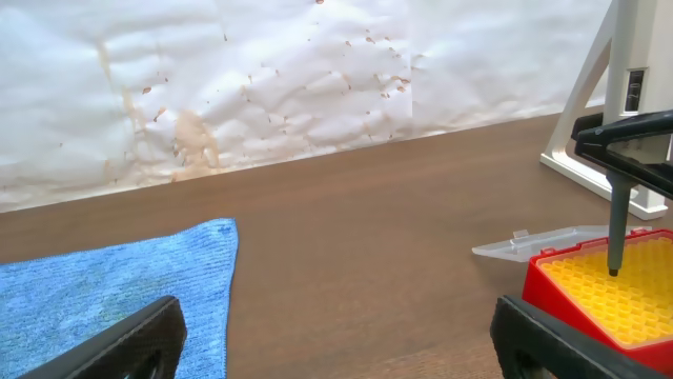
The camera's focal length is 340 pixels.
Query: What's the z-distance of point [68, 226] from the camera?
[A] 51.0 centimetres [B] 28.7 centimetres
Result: [A] 51.0 centimetres
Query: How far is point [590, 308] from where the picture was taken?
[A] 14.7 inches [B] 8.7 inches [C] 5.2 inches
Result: [B] 8.7 inches
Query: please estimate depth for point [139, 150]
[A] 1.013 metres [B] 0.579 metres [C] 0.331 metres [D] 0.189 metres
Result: [B] 0.579 metres
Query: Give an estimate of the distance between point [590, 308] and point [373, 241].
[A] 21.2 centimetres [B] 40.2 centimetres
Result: [A] 21.2 centimetres
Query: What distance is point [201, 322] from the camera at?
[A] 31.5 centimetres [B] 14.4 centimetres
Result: [A] 31.5 centimetres
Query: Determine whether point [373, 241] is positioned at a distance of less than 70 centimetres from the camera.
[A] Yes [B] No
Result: [A] Yes
